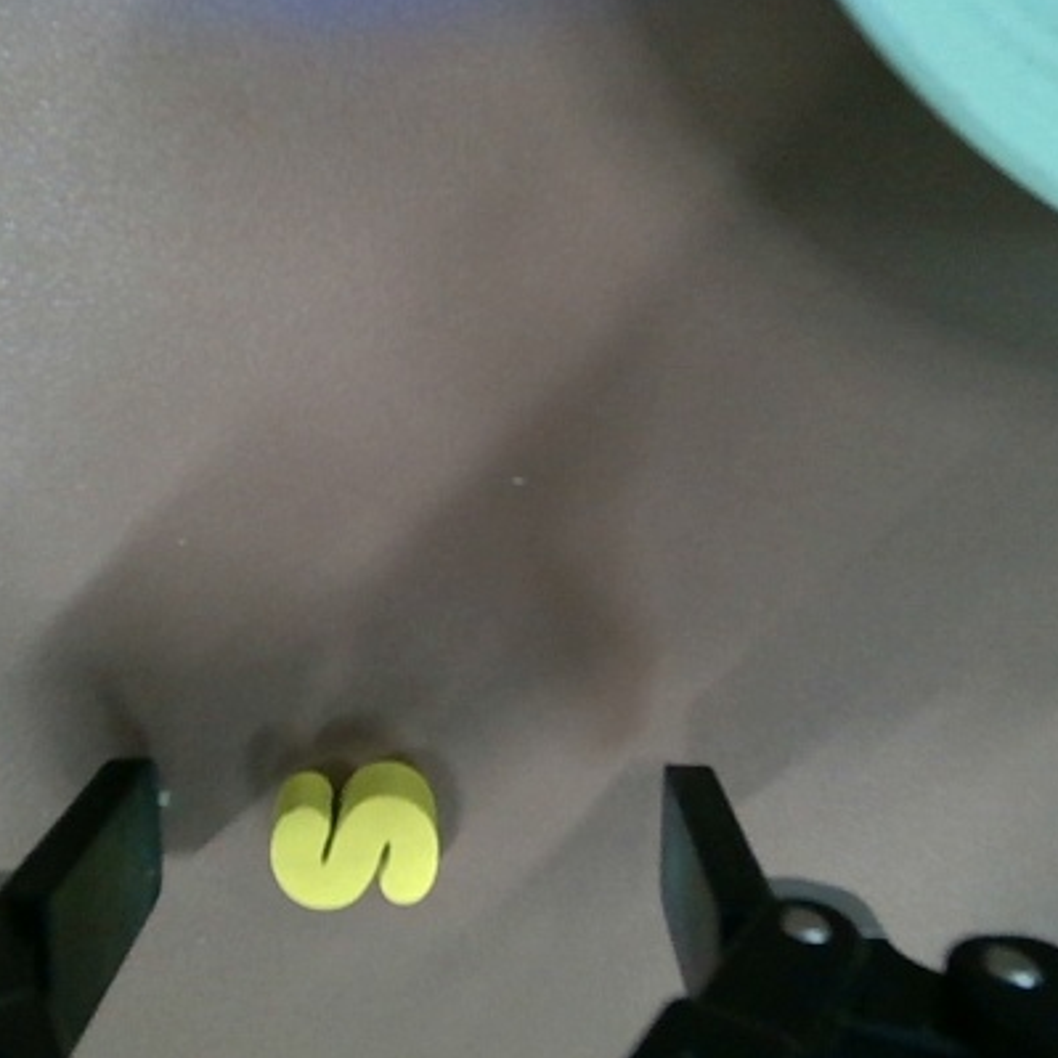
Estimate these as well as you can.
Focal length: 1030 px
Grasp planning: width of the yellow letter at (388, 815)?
0.024 m
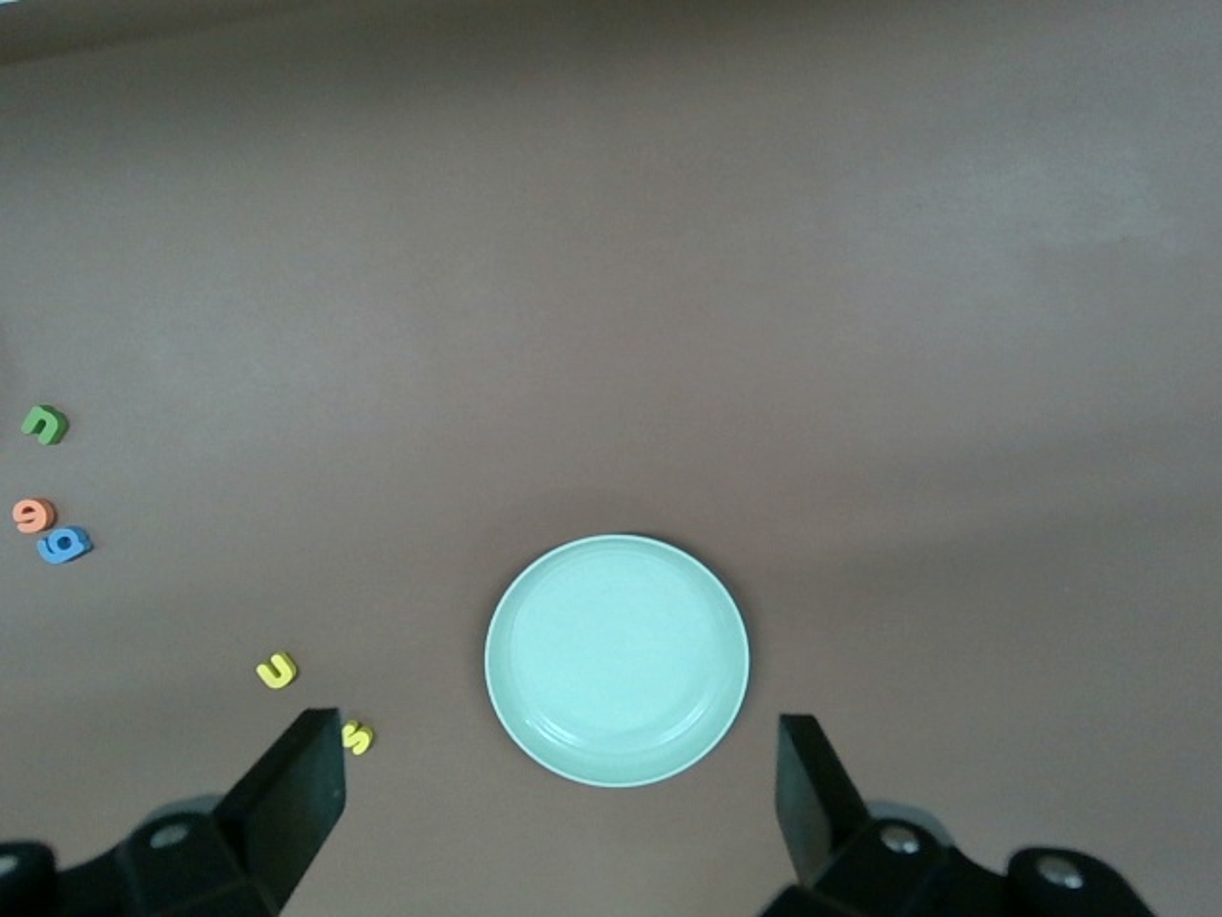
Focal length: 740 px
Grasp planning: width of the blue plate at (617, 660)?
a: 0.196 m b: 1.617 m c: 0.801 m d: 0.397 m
a
